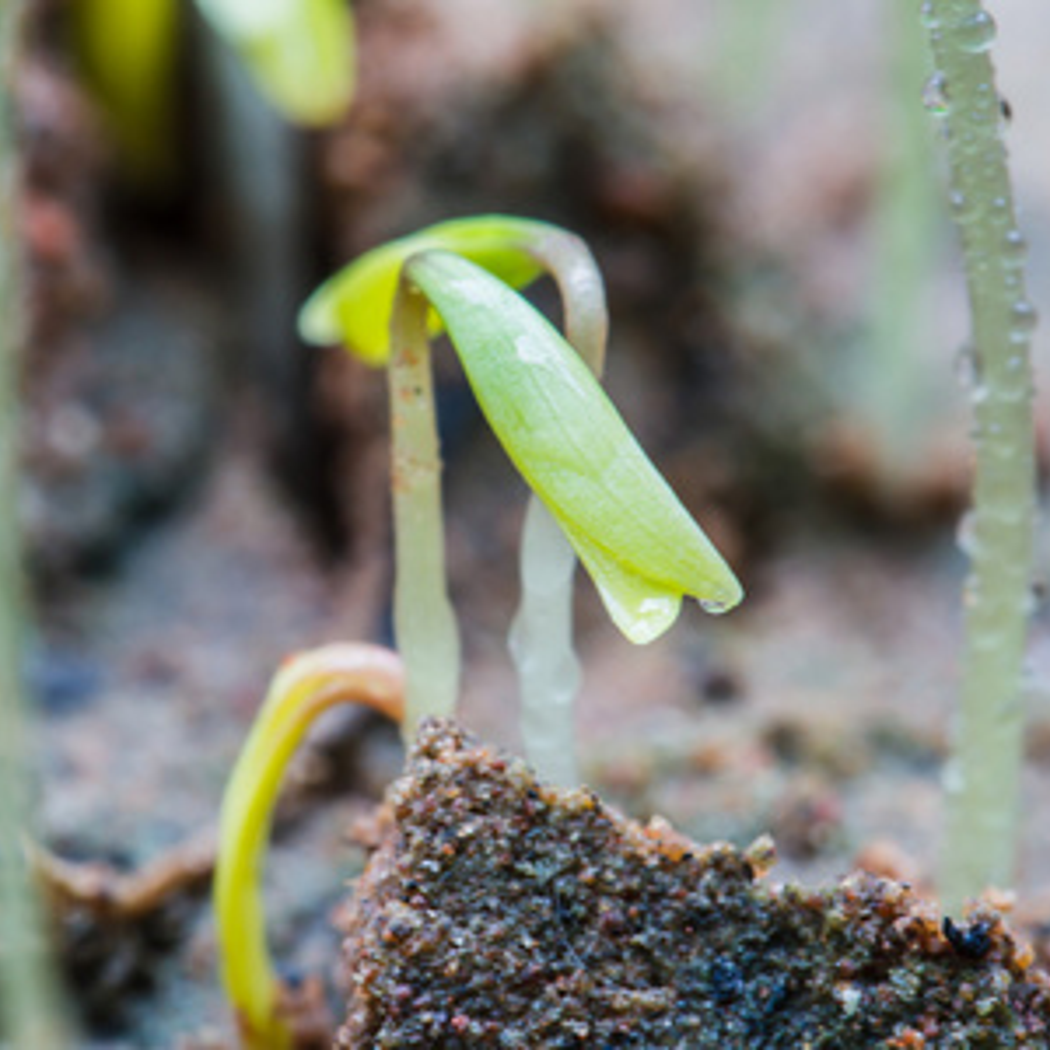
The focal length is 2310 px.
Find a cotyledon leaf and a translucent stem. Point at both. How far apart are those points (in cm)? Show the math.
Cotyledon leaf: pixel (575, 453), depth ≈ 8.6 cm
Translucent stem: pixel (551, 551), depth ≈ 9.5 cm
Difference in the image plane ≈ 0.4 cm
Depth difference = 9.5 - 8.6 = 0.9 cm
Distance = √(difference in the image plane² + depth difference²) = √(0.4² + 0.9²) = 1.0 cm
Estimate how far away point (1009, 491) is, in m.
0.10
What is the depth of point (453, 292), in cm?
8.9
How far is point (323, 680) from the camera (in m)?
0.10
